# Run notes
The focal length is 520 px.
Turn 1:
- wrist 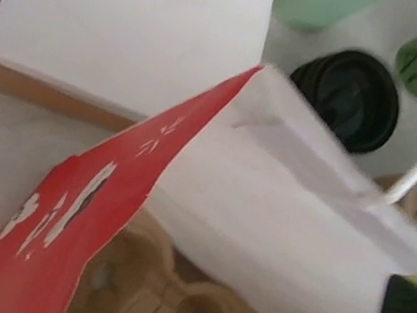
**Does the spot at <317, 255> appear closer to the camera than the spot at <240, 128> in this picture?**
no

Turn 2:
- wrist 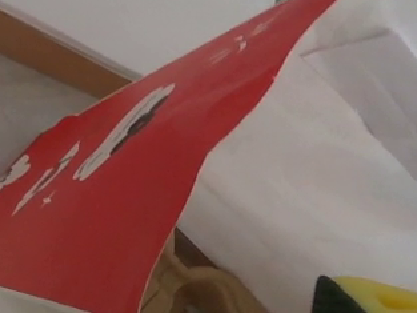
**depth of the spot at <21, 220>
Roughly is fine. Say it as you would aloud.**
seventeen centimetres

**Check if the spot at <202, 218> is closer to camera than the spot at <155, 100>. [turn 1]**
yes

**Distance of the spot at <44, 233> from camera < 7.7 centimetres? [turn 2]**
no

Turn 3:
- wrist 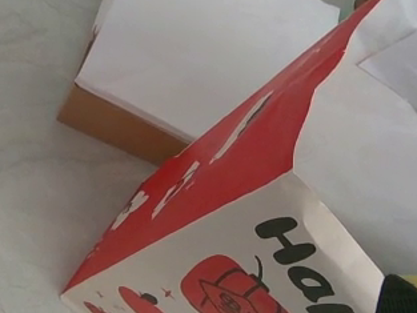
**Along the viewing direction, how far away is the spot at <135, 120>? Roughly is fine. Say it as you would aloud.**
thirty-seven centimetres

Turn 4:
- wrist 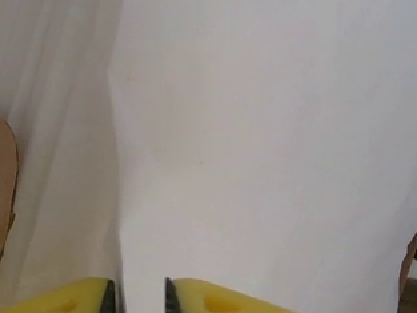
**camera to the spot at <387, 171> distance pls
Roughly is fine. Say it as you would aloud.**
twenty centimetres

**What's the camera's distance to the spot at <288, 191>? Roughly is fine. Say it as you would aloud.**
fifteen centimetres

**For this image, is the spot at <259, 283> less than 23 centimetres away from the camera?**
yes

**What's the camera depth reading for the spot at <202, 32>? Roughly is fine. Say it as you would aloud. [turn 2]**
thirty-five centimetres

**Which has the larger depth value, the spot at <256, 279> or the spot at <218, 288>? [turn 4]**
the spot at <256, 279>

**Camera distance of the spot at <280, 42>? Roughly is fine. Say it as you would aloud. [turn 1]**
fifty-one centimetres

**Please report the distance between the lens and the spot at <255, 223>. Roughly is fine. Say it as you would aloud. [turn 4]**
fourteen centimetres

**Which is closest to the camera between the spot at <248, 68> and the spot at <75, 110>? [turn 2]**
the spot at <248, 68>

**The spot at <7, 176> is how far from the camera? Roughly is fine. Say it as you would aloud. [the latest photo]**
eight centimetres

